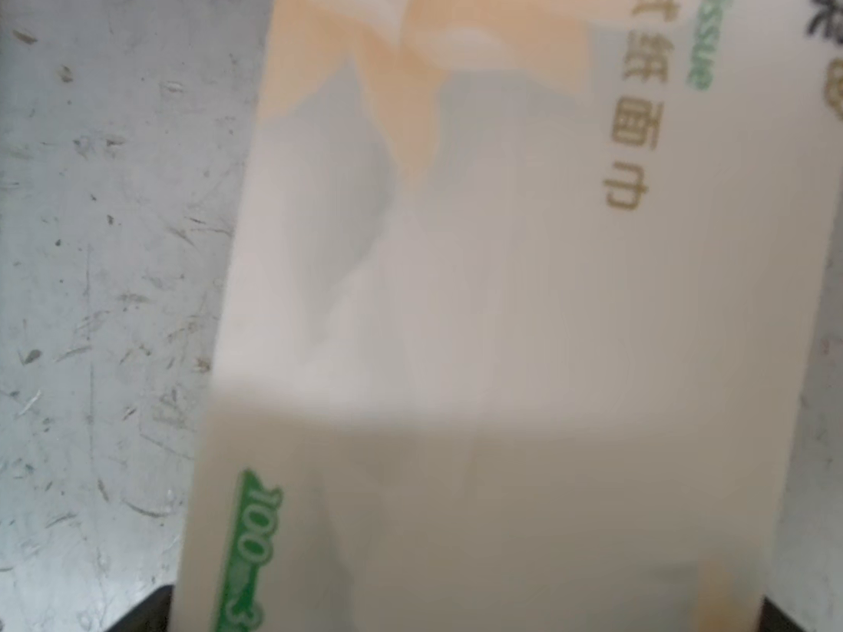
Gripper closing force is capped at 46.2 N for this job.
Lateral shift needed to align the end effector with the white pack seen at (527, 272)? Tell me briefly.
My estimate is 1.3 centimeters right.

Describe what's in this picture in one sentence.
A blurry close-up of a pale tissue pack with Chinese lettering and a flower print, over a scuffed grey surface, with dark tips just visible at the bottom corners.

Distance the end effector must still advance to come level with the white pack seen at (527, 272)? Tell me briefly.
Approximately 0.8 centimeters.

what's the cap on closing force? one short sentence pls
The closing force is capped at 46.2 N.

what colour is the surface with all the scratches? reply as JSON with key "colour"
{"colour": "grey"}

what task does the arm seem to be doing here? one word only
Grasping

